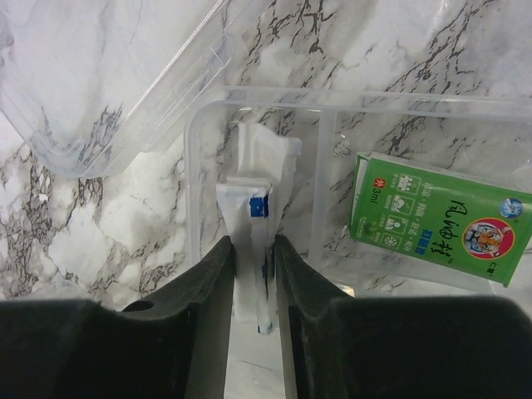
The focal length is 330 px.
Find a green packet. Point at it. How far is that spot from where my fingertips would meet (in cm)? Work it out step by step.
Where the fingertips would meet: at (254, 244), depth ≈ 14.9 cm
Green packet: at (462, 222), depth ≈ 10.9 cm
Forward = object depth - fingertip depth = 10.9 - 14.9 = -4.0 cm
Right of the fingertips ≈ 7.2 cm
Down from the fingertips ≈ -1.2 cm
Straight-line distance = √(forward² + right² + down²) = √((-4.0)² + 7.2² + (-1.2)²) = 8.3 cm
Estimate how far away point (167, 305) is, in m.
0.074
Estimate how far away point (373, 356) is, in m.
0.030
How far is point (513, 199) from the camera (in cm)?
10.3
